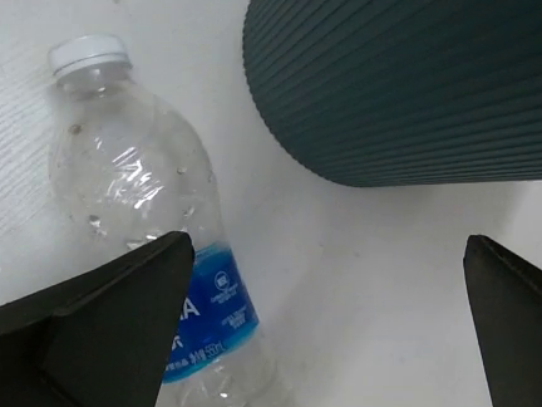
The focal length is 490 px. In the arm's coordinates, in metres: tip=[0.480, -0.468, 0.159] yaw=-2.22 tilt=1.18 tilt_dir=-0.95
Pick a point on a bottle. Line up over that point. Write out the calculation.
Bottle: at (131, 172)
Going straight down, the gripper lands at: (224, 256)
Offset right in the image ≈ -0.039 m
Offset up in the image ≈ 0.035 m
Image right, in the arm's axes = (cos(yaw), sin(yaw)) = (cos(-2.22), sin(-2.22)) = (-0.605, -0.797)
Image up, in the arm's axes = (-sin(yaw), cos(yaw)) = (0.797, -0.605)
Move = offset right × image right + offset up × image up = -0.039 × (-0.605, -0.797) + 0.035 × (0.797, -0.605) = (0.051, 0.010) m
New position = tip + move = (0.480, -0.468) + (0.051, 0.010) = (0.531, -0.458) m
Length of the move = √(0.051² + 0.010²) = 0.052 m
Lined up before the move (within 0.02 m)? 0.052 ≥ 0.02, so no
